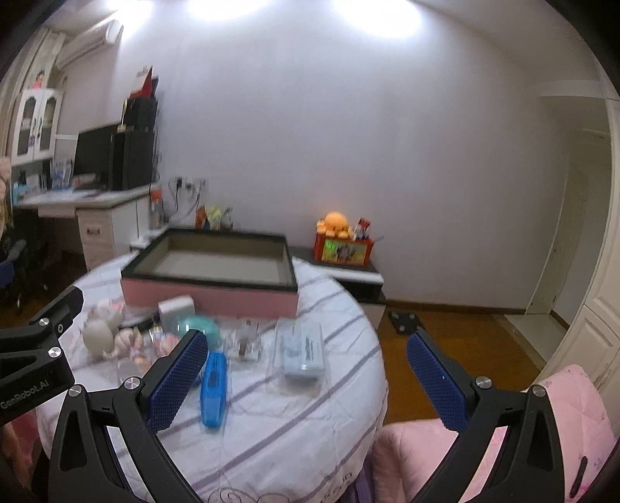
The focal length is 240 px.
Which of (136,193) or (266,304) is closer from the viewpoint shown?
(266,304)

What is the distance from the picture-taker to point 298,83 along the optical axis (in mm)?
1124

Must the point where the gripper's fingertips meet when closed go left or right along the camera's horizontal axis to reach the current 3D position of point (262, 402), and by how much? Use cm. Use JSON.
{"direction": "left", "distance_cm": 4.4}

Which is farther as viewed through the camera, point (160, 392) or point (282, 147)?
point (282, 147)

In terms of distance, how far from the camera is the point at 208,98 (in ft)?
3.679

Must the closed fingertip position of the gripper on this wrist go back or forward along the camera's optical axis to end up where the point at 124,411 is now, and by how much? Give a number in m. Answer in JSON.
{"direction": "back", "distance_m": 0.084}

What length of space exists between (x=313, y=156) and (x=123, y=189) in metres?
1.141

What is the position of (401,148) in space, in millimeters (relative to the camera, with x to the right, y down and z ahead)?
(613, -747, 1305)

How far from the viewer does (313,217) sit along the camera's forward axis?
1477mm

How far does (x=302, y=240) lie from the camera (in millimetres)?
1533

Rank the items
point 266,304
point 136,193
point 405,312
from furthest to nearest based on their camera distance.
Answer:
point 405,312
point 136,193
point 266,304

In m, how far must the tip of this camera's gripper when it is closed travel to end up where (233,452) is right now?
0.141

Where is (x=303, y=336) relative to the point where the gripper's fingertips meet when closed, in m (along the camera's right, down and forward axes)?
(-0.003, 0.048, 0.147)

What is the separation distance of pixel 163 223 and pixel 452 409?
1667 mm

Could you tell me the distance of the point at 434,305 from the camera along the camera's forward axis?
1794mm

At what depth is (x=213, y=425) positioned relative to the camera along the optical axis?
169mm

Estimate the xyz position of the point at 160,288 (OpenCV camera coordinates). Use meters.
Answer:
(-0.208, 0.033, 0.297)

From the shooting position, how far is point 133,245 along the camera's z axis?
109.9cm

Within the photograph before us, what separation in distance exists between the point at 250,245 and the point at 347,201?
1.054 meters

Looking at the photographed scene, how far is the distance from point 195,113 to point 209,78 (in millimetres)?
250

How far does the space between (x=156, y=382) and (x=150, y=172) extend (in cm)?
160.9

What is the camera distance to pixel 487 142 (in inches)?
49.07

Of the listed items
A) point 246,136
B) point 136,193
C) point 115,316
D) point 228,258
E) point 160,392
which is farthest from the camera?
point 246,136

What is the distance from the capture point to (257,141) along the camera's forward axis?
4.155 feet

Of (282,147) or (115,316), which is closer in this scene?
(115,316)

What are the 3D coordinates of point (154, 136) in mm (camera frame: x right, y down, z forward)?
(-982, -845, 1160)

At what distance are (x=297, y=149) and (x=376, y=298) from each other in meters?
0.980
